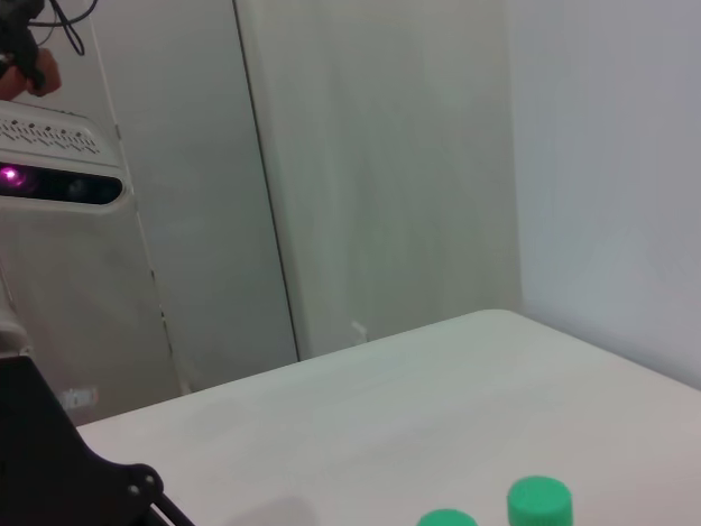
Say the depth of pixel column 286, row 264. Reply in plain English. Roughly 179.7 centimetres from the viewpoint.
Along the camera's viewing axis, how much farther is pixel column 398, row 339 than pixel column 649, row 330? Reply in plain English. Pixel column 398, row 339 sits 15.1 centimetres further back.
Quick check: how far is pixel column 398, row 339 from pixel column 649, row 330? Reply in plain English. approx 24.6 centimetres
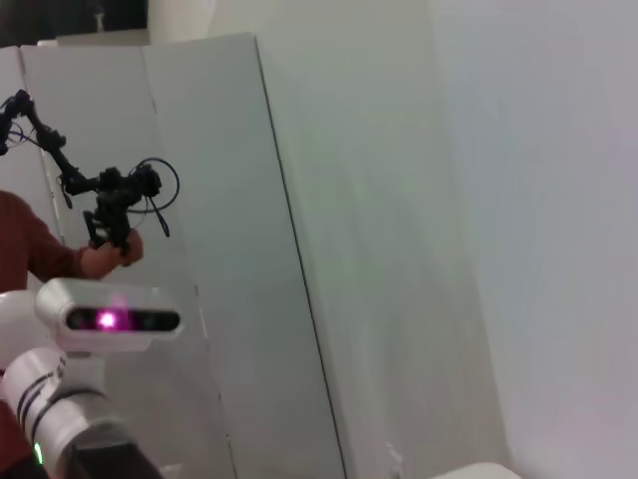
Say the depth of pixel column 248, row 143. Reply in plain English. Roughly 189.2 centimetres from the viewpoint.
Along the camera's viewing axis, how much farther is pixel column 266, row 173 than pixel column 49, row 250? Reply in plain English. Pixel column 266, row 173 sits 50.3 centimetres further back.
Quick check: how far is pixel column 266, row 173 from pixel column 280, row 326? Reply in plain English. approx 48.4 centimetres
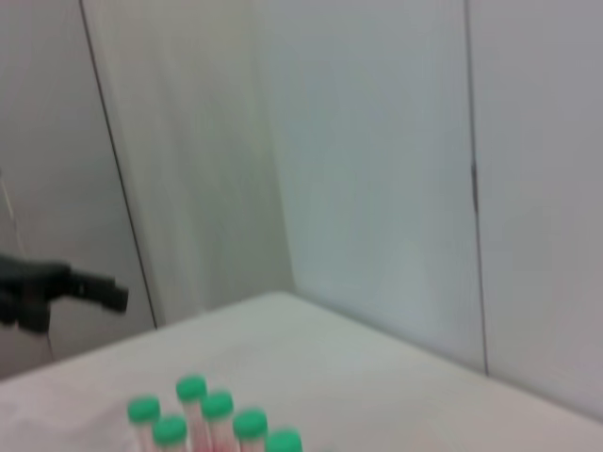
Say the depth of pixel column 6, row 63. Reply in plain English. Roughly 169.4 centimetres from the viewpoint.
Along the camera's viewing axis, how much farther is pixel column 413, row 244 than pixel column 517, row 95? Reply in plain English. Pixel column 413, row 244 sits 15.8 centimetres further back.
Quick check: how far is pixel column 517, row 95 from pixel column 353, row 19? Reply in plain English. approx 23.3 centimetres
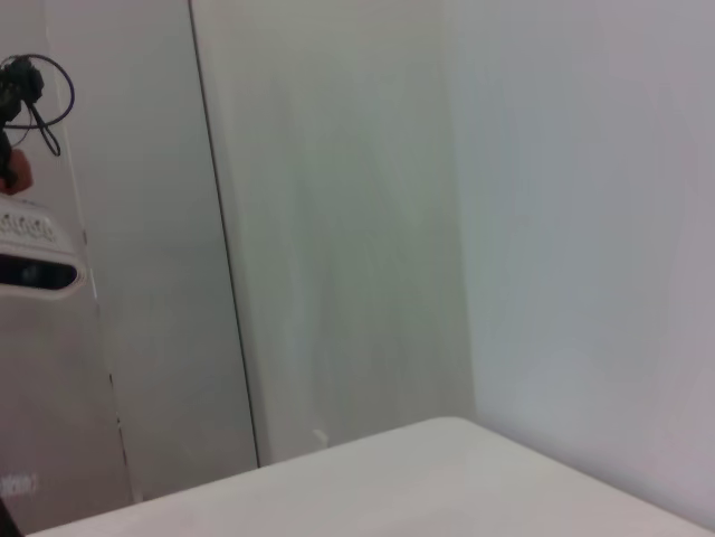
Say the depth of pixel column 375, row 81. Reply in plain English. Roughly 108.3 centimetres from the viewpoint.
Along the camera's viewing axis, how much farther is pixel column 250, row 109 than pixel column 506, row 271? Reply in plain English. Pixel column 250, row 109 sits 86.7 centimetres further back.
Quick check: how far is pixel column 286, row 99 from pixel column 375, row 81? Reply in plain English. approx 32.5 centimetres
